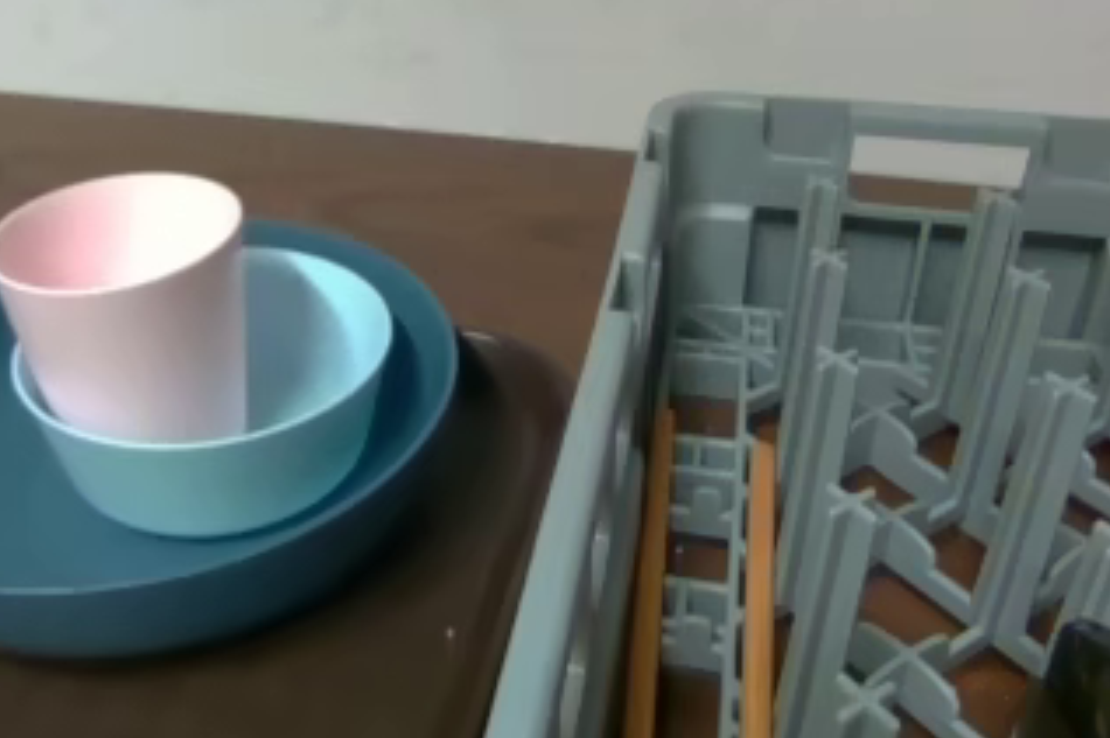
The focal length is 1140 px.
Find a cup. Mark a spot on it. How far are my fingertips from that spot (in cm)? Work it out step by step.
Where the fingertips would meet: at (453, 723), depth ~ 9.5 cm
Cup: at (110, 257), depth ~ 35.6 cm
Forward = object depth - fingertip depth = 35.6 - 9.5 = 26.1 cm
Right of the fingertips ~ -10.8 cm
Down from the fingertips ~ -5.0 cm
Total distance = sqrt(forward**2 + right**2 + down**2) = sqrt(26.1**2 + (-10.8)**2 + (-5.0)**2) = 28.7 cm
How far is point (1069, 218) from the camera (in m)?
0.392
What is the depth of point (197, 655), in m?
0.315
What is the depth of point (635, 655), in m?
0.289
